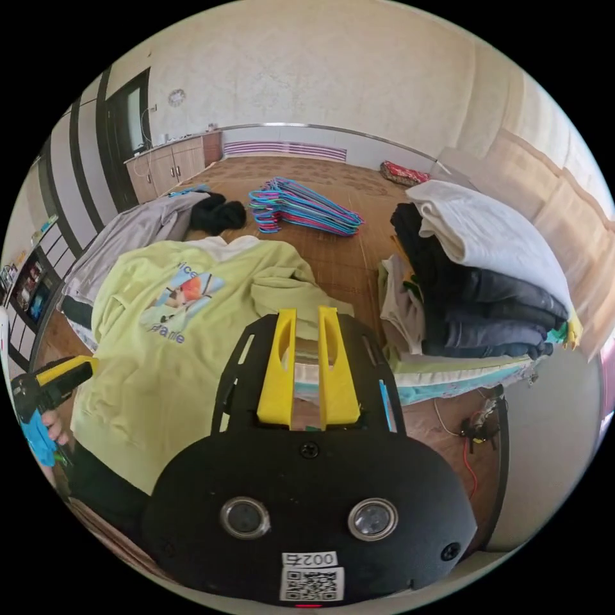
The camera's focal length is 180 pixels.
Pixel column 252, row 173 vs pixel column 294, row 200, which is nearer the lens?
pixel column 294, row 200

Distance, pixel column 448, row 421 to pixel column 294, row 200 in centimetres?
165.3 cm

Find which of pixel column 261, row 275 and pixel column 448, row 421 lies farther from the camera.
pixel column 448, row 421

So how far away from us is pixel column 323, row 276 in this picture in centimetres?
56.9 cm

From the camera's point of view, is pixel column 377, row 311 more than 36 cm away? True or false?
true

